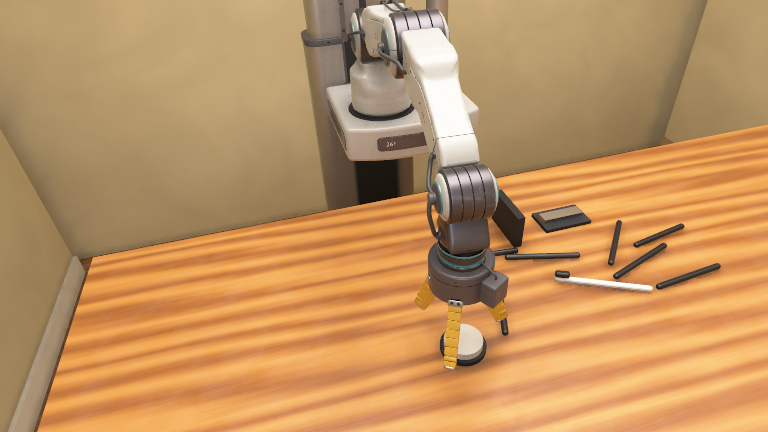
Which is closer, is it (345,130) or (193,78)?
(345,130)

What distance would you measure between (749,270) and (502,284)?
0.560m

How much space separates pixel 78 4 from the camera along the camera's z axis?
5.340ft

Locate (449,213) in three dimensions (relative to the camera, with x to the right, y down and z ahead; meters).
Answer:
(0.075, -0.003, 0.565)

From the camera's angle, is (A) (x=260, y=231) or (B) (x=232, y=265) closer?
(B) (x=232, y=265)

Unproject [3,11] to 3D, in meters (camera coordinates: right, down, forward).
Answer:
(-1.226, -0.659, 1.585)

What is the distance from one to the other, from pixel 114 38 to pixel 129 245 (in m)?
0.906

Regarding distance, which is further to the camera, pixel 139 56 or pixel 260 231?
pixel 139 56

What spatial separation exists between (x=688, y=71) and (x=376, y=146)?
1980 mm

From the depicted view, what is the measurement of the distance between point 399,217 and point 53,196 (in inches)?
64.62

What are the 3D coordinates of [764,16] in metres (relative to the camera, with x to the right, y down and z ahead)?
(1.482, -0.777, 1.916)

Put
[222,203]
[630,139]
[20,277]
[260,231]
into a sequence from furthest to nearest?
[630,139] > [222,203] > [20,277] > [260,231]

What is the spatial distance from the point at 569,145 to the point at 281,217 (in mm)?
1497

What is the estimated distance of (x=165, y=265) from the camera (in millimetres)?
961

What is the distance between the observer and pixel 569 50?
221.3 centimetres

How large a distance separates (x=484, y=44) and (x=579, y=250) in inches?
55.13

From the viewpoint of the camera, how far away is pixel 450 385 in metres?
0.715

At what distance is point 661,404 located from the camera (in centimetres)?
67.4

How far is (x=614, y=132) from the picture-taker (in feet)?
8.391

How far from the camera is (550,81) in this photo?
2.279 metres

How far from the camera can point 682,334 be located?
0.767 metres

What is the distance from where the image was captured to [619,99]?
2.444 m

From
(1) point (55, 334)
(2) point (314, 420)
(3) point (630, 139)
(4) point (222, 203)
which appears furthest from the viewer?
(3) point (630, 139)
